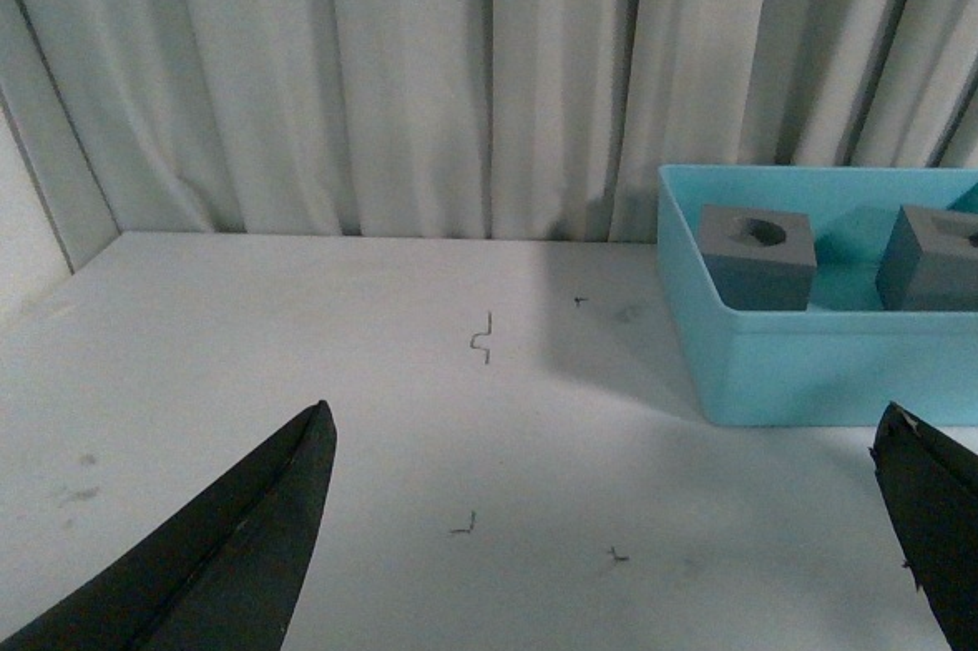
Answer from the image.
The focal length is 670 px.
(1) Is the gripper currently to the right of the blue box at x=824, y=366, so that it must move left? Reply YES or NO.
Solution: NO
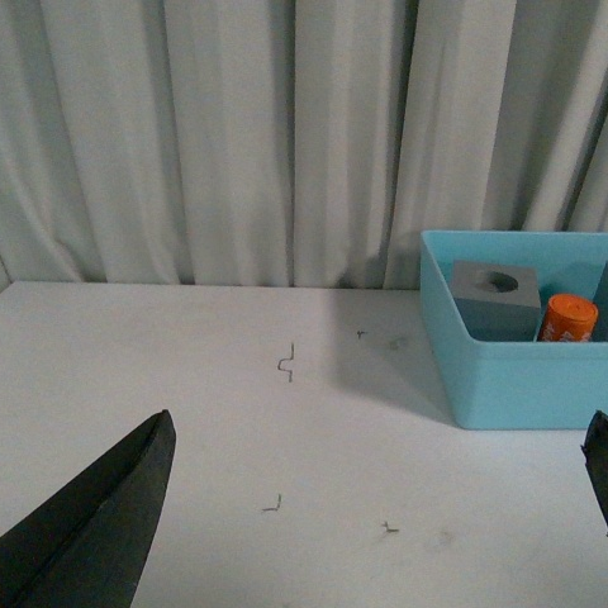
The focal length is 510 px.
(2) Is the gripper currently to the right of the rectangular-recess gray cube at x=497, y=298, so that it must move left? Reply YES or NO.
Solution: NO
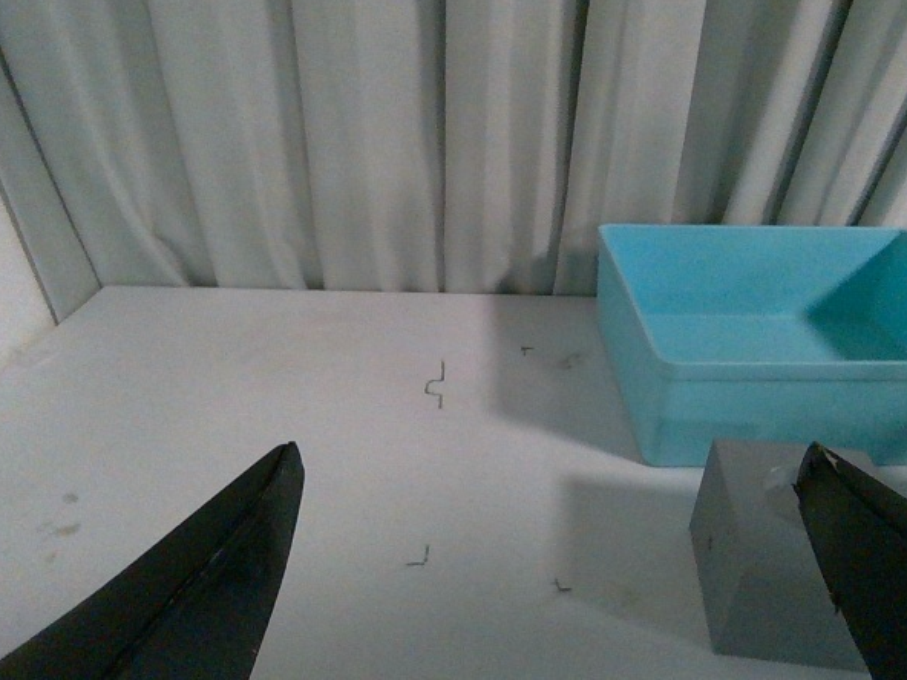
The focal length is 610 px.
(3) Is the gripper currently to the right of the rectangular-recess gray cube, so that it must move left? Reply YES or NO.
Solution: NO
